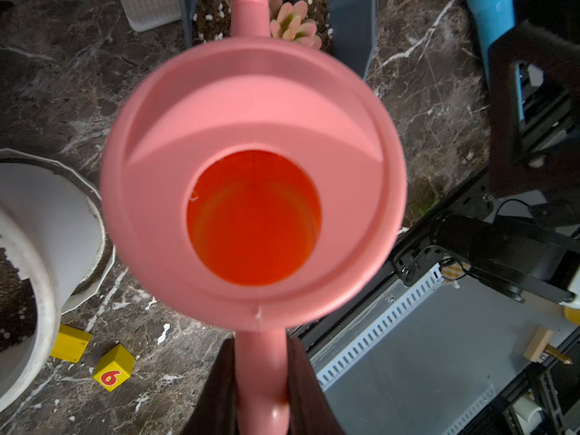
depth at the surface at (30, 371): 0.135m
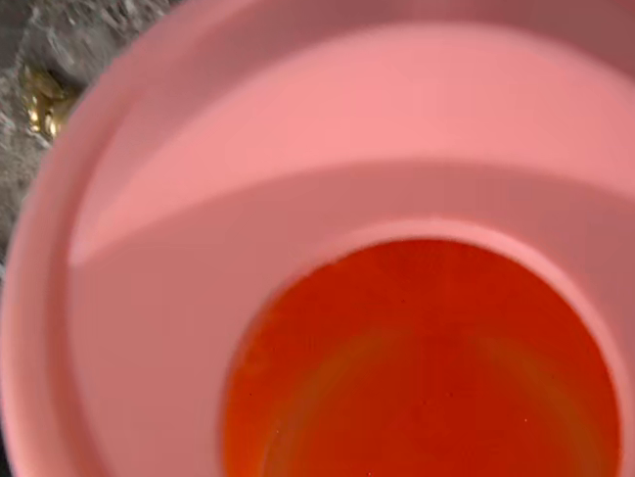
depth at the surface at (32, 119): 0.407m
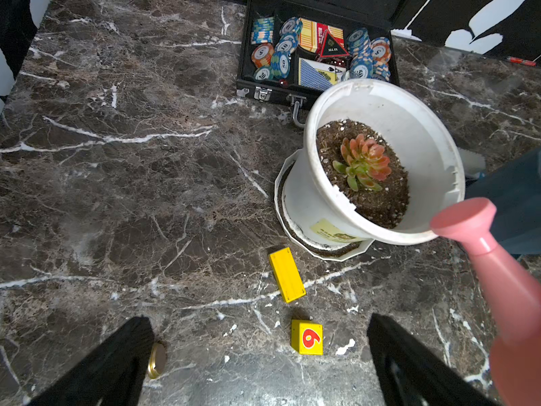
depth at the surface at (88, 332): 0.242m
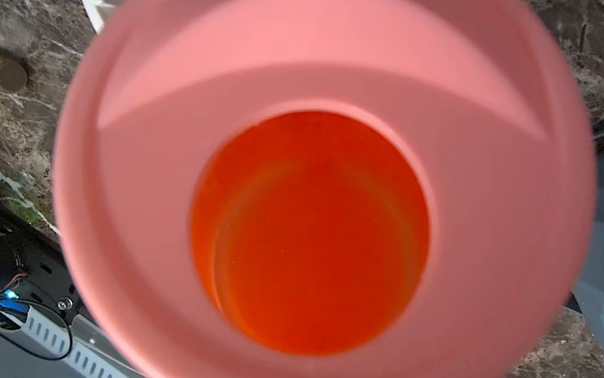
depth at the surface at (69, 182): 0.065m
